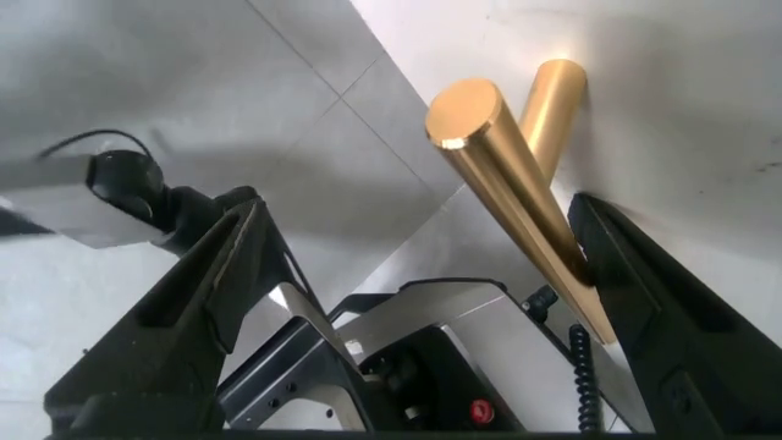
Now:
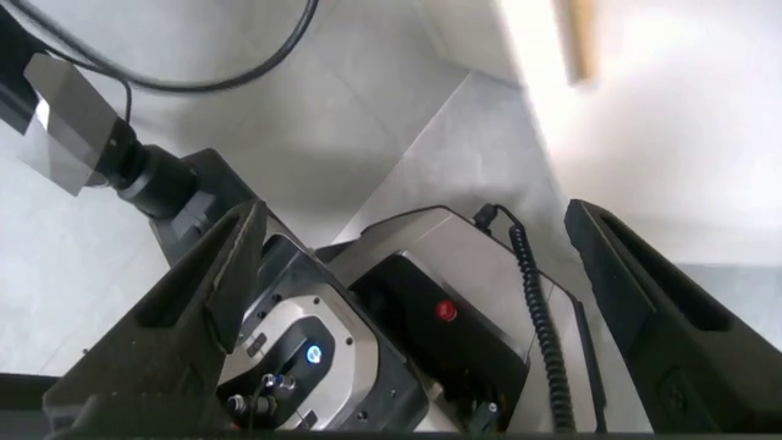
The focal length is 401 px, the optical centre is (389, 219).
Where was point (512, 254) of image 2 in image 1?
[568, 360]
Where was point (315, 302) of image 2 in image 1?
[328, 414]
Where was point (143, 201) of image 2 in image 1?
[174, 250]
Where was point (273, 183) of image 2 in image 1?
[319, 214]
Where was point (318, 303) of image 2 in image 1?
[330, 416]
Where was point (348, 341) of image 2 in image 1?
out of view
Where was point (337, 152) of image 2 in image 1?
[390, 186]
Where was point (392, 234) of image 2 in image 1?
[434, 301]
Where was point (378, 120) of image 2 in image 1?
[438, 156]
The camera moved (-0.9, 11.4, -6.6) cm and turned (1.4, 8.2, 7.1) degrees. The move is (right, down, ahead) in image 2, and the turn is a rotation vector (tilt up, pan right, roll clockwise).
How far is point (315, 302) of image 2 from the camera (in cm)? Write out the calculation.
Match in image 1: (328, 414)
Lens distortion: small
Without the rotation = (328, 414) rotated by (-1.4, -8.2, -7.1) degrees = (293, 442)
Disparity in y = 442 - 302 = 140 px
Pixels from centre = 442 - 219 = 223 px
Depth = (focal length · move down - pixels from centre · move ahead) / disparity = (401 · 11.4 - 223 · (-6.6)) / 140 = (4571.4 - (-1471.8)) / 140 = 6043.2 / 140 = 43.2 cm
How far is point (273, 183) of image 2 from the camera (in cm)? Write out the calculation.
Match in image 1: (319, 214)
Lens distortion: small
Without the rotation = (319, 214) rotated by (-1.4, -8.2, -7.1) degrees = (259, 236)
Disparity in y = 236 - 183 = 53 px
Pixels from centre = 236 - 219 = 17 px
Depth = (focal length · move down - pixels from centre · move ahead) / disparity = (401 · 11.4 - 17 · (-6.6)) / 53 = (4571.4 - (-112.2)) / 53 = 4683.6 / 53 = 88.4 cm
